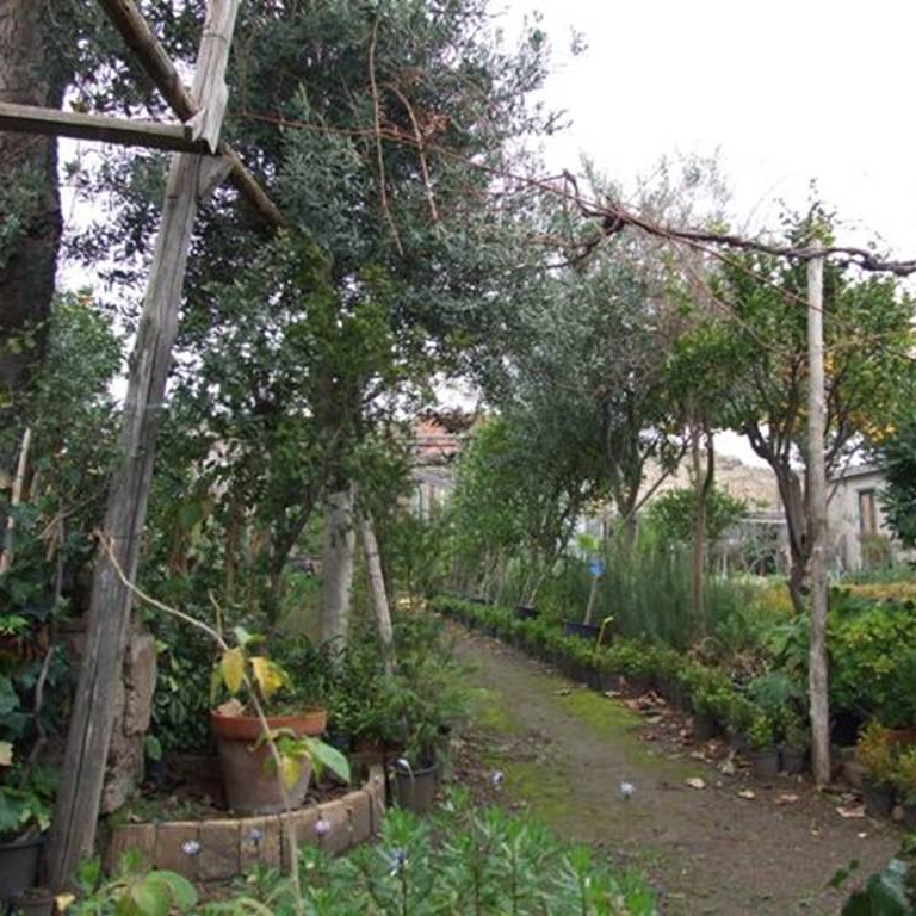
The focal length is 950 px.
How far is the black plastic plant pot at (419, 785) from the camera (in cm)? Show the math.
Opposite edges: (417, 768), (417, 813)
Physical span ≈ 20.5 cm
Span in the image = 813 - 768 = 45 px
Distance from the camera = focal length · physical span / span in the image = 950 · 20.5 / 45 = 432.8 cm
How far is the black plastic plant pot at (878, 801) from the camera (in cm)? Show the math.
Opposite edges: (878, 782), (878, 818)
Physical span ≈ 16.6 cm
Span in the image = 818 - 782 = 36 px
Distance from the camera = focal length · physical span / span in the image = 950 · 16.6 / 36 = 438.1 cm
